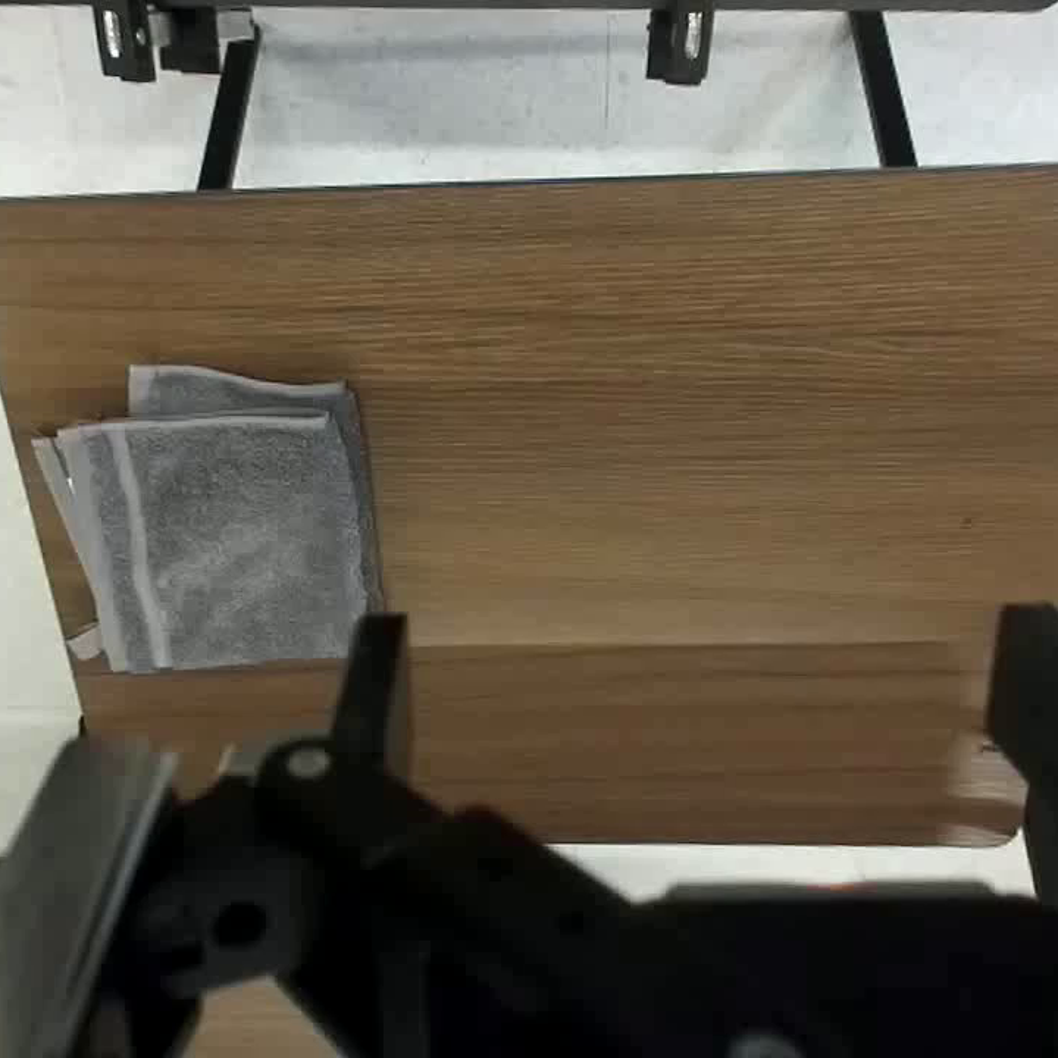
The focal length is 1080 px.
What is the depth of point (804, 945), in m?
0.089
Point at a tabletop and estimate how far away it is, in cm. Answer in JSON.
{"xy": [731, 412], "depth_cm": 59.2}
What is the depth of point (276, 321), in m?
0.578
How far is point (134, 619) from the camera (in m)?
0.614
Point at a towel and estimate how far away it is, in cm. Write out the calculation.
Position in the image: (246, 535)
Edge pixels: (67, 527), (368, 501)
Size in pixels = √((368 - 67)² + (527 - 501)²) = 302 px
True size ≈ 16.8 cm
Distance = focal length · true size / size in pixels = 1080 · 16.8 / 302 = 60.1 cm
